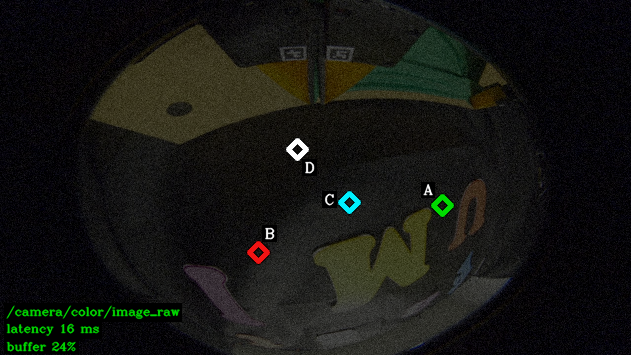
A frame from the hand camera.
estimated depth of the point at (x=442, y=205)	0.34 metres
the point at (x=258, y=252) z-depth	0.28 metres
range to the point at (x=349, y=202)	0.31 metres
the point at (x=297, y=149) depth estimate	0.32 metres
